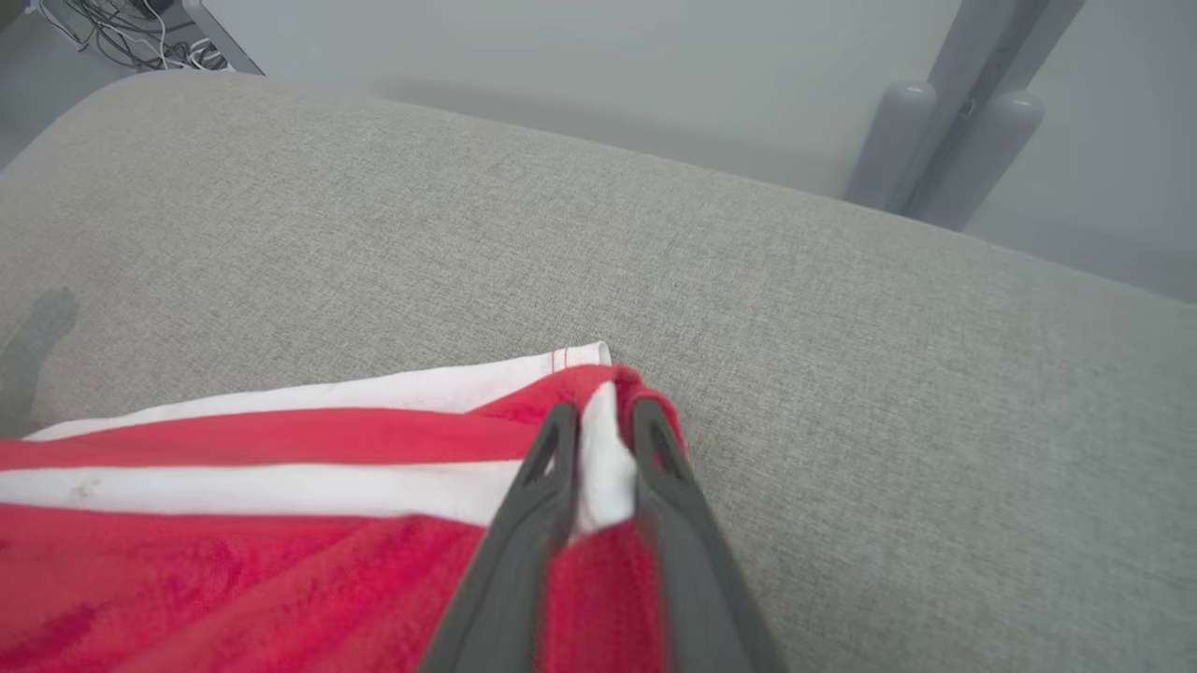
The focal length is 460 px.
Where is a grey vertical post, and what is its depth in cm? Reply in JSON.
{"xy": [908, 99], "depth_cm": 34.8}
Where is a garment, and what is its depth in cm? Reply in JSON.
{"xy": [230, 524], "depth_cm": 14.7}
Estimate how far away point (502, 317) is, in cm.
19.6
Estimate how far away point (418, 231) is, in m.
0.227
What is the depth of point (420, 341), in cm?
19.3
